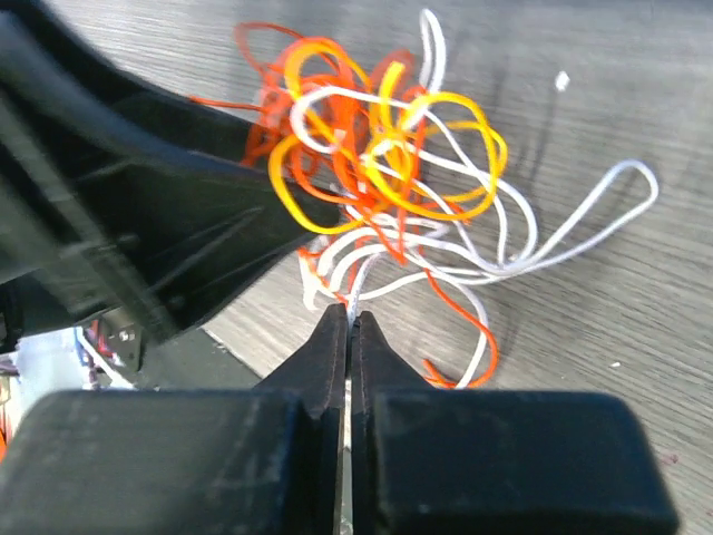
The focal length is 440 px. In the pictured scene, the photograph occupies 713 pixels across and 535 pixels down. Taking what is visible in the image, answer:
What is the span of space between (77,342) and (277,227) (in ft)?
1.32

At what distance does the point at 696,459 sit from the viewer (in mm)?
135

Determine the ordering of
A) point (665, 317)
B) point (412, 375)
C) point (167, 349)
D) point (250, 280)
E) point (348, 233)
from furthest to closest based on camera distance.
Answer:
point (167, 349) > point (348, 233) > point (250, 280) > point (665, 317) > point (412, 375)

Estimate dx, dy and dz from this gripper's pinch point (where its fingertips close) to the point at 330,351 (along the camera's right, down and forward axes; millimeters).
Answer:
(-4, 2, -47)

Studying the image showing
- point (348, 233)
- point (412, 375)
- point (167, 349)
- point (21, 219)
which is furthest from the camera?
point (167, 349)

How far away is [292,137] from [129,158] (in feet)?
0.17

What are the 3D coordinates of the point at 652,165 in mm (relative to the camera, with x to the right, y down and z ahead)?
(90, -31, 132)

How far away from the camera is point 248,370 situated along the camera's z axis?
0.28 m

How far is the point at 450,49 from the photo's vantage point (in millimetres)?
166

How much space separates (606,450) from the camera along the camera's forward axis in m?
0.03

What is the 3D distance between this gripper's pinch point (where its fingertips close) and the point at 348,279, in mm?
53

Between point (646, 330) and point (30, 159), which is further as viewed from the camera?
point (646, 330)

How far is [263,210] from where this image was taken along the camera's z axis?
0.15 metres

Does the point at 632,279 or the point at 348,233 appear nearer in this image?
the point at 632,279

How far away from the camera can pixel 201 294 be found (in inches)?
6.10

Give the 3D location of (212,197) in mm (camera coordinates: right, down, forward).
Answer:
(-47, -22, 139)

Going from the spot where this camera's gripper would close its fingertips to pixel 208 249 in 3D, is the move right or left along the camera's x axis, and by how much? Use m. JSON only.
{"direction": "left", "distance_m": 0.048}

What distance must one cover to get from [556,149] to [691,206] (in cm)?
4.3

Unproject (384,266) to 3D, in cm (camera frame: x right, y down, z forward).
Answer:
(1.2, 0.0, 19.9)

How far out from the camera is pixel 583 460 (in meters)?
0.03

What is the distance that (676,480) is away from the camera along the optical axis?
0.14 m

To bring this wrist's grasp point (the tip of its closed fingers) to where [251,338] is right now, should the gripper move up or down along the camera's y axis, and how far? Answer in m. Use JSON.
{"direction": "down", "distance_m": 0.026}

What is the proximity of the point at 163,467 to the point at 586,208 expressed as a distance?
149 millimetres

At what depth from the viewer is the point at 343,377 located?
8.9 cm

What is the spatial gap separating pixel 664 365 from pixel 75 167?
18.1 cm

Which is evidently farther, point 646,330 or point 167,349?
point 167,349

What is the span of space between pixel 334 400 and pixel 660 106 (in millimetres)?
130
